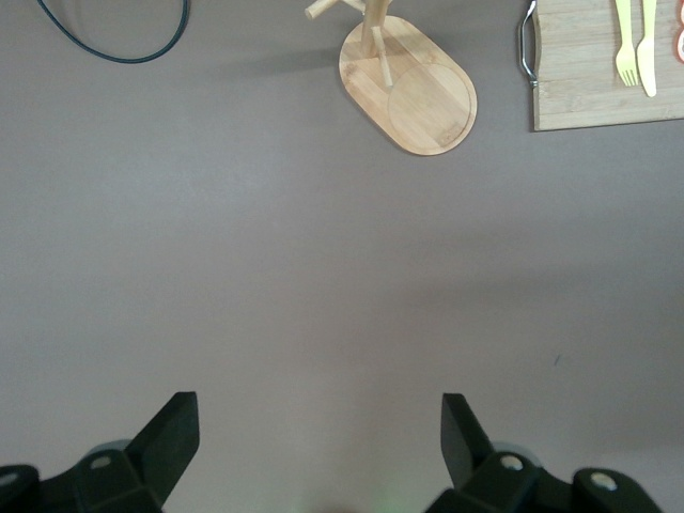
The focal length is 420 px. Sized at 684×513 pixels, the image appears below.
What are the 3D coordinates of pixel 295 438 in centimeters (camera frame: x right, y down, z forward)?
(-8.2, 29.2, 67.9)

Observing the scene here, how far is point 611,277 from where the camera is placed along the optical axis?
2.102 feet

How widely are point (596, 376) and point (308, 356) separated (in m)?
0.467

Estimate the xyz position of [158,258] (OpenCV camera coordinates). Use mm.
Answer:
(-286, -5, 633)

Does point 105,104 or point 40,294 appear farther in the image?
point 40,294

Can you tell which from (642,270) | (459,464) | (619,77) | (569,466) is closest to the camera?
(459,464)

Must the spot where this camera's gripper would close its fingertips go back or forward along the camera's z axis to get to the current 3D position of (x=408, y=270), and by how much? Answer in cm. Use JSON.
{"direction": "forward", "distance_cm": 47.4}

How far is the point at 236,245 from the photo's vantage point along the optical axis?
24.85 inches

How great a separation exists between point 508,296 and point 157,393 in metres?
0.581

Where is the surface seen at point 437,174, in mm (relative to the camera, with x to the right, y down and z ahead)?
(137, -129, 616)

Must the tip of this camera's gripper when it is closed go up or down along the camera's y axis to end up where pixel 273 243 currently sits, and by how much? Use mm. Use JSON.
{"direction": "up", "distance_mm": 90}

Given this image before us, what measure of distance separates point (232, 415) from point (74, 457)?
27.8cm

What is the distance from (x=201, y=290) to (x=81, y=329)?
20.4 cm

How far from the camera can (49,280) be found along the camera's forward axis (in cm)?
63.8

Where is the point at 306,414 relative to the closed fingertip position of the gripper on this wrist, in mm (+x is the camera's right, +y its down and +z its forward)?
(-53, 187, 508)

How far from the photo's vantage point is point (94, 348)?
25.78 inches

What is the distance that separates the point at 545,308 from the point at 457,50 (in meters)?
0.410

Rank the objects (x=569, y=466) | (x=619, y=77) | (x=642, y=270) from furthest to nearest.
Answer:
(x=569, y=466), (x=642, y=270), (x=619, y=77)

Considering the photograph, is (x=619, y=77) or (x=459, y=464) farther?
(x=619, y=77)

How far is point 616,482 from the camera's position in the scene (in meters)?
0.095

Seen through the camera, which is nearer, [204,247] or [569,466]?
[204,247]

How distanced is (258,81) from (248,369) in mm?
438

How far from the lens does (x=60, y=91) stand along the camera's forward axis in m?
0.597

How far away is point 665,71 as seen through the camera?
579 mm

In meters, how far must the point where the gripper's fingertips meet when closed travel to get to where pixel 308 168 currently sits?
0.495

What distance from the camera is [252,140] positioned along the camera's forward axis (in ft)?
1.995

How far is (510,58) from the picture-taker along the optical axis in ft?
1.942
